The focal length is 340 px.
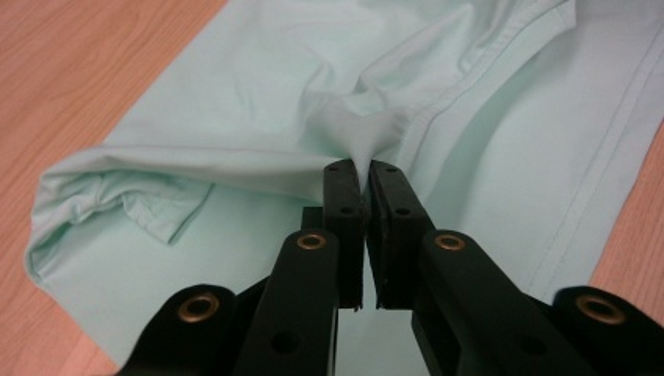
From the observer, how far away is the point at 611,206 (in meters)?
0.151

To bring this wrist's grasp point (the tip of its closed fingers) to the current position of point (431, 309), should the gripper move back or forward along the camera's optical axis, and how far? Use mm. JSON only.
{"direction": "back", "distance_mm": 36}

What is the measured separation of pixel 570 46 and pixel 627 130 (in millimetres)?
53

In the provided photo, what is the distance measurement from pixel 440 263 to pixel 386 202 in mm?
23

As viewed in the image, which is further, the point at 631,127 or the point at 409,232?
the point at 631,127

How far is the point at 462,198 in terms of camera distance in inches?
6.17

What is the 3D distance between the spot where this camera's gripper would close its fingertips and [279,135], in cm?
7.9

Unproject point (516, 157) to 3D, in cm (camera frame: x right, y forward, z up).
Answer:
(8.8, 16.2, 1.5)

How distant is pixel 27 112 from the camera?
0.198m

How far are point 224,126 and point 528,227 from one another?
15.6cm

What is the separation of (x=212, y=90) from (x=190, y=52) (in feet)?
0.106

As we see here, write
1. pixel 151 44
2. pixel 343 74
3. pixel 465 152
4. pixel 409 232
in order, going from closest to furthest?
1. pixel 409 232
2. pixel 465 152
3. pixel 343 74
4. pixel 151 44

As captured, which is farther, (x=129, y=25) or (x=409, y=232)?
(x=129, y=25)

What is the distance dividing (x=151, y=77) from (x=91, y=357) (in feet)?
0.488

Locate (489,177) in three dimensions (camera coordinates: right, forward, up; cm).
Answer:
(7.4, 15.9, 0.5)

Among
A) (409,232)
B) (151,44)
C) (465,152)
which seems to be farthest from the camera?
(151,44)

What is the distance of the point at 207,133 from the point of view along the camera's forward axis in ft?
0.595

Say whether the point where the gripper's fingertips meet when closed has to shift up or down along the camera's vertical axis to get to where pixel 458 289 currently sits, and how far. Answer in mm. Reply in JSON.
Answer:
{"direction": "down", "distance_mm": 16}

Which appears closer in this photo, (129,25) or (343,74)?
(343,74)

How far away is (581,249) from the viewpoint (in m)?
0.146

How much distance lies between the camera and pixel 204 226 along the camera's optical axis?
0.163 metres

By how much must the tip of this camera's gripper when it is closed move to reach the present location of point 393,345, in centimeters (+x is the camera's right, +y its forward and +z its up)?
(1.6, 2.8, -6.3)

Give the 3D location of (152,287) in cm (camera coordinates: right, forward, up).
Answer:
(-8.2, 15.4, -4.5)

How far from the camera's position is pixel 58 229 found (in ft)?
0.540

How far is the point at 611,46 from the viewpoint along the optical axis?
0.179 metres

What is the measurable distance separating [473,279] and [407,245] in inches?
0.81

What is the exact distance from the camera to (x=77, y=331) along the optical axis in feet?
0.500
